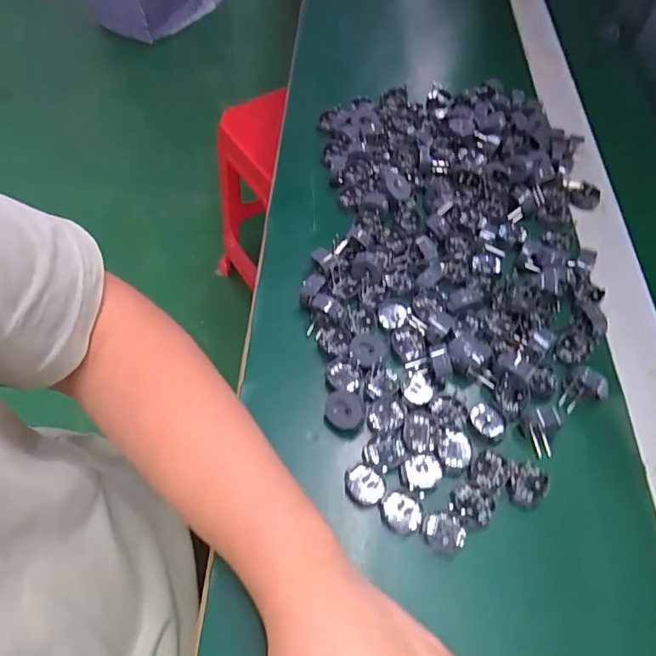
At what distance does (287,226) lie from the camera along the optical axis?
0.50m

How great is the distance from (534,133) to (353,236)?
0.790 ft

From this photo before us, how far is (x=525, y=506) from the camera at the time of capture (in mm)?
332

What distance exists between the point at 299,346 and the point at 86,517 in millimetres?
195

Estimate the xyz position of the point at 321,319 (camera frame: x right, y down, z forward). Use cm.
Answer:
(-0.5, -0.7, 40.7)

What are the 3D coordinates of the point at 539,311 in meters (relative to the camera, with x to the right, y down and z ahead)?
(0.177, -0.014, 0.413)

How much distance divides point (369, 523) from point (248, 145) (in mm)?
786

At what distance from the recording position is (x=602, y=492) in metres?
0.34

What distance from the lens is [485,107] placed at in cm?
52.9

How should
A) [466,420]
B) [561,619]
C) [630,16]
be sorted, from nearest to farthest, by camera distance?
[561,619]
[466,420]
[630,16]

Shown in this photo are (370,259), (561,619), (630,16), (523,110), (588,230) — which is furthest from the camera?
(630,16)

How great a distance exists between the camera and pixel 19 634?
0.841ft

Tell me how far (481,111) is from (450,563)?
0.44m

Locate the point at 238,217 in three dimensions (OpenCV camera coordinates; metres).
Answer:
(-0.223, -0.273, 1.226)

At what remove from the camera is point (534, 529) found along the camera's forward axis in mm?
325

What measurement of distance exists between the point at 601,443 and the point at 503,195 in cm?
24.0

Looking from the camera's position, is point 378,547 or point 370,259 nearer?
point 378,547

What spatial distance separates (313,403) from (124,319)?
149 mm

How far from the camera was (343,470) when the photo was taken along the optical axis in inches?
13.59

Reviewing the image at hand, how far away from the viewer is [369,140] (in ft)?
1.68

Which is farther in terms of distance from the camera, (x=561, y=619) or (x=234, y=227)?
(x=234, y=227)

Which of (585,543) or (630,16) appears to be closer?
(585,543)

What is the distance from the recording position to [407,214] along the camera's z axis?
1.535 feet
